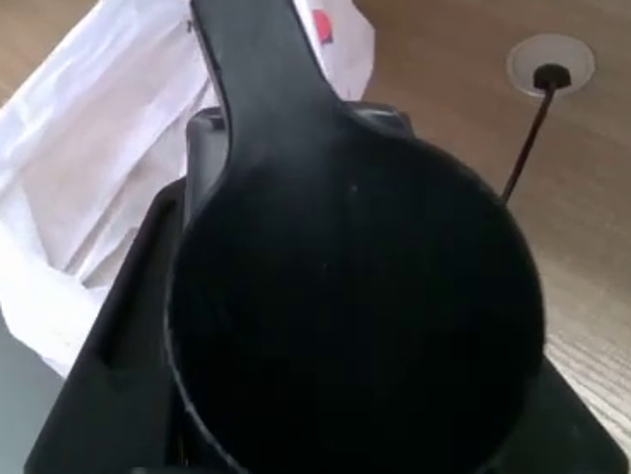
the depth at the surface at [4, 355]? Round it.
119 centimeters

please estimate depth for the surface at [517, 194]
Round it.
41 centimeters

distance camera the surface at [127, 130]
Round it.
45 centimeters

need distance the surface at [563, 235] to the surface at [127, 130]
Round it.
33 centimeters

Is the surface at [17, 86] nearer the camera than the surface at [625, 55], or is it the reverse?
The surface at [625, 55]

